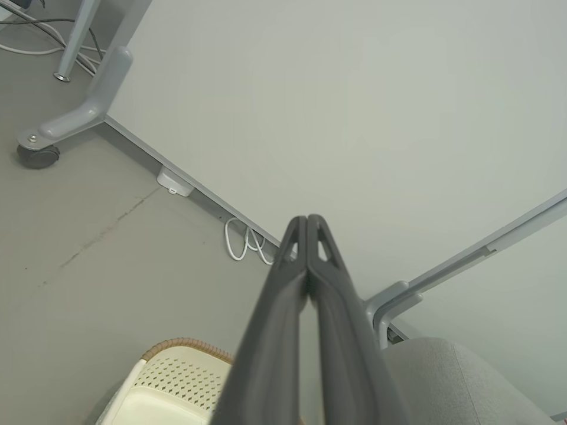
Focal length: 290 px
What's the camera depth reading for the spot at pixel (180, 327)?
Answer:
The z-distance from the camera to the spot at pixel (180, 327) is 61.0 centimeters.
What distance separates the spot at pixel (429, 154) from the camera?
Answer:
The distance between the lens and the spot at pixel (429, 154) is 64.9 centimeters.
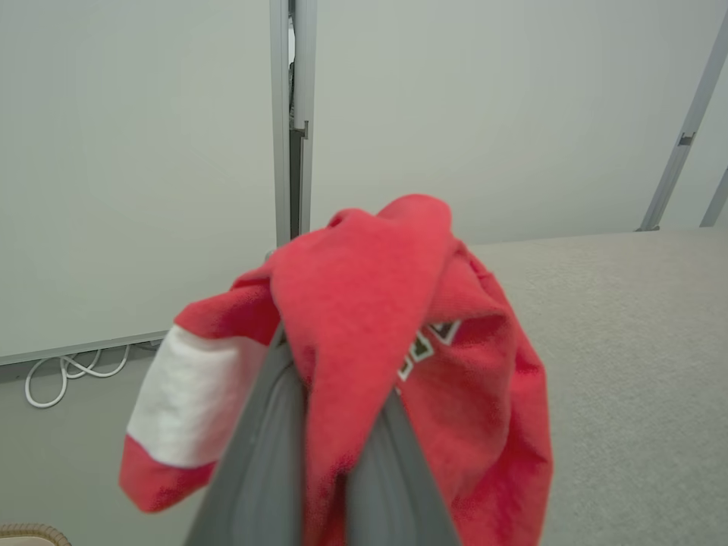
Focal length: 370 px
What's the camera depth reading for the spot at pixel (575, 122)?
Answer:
The z-distance from the camera to the spot at pixel (575, 122) is 93.9 centimeters.
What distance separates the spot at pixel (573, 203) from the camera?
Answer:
The distance between the lens and the spot at pixel (573, 203) is 107.9 centimeters.
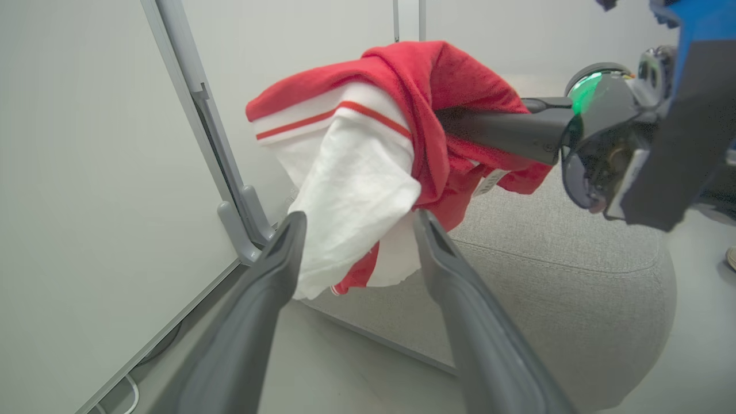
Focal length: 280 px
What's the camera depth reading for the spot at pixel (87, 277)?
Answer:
The z-distance from the camera to the spot at pixel (87, 277) is 44.8 centimeters.
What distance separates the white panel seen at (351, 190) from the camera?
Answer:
The distance between the lens and the white panel seen at (351, 190) is 13.2 centimeters.
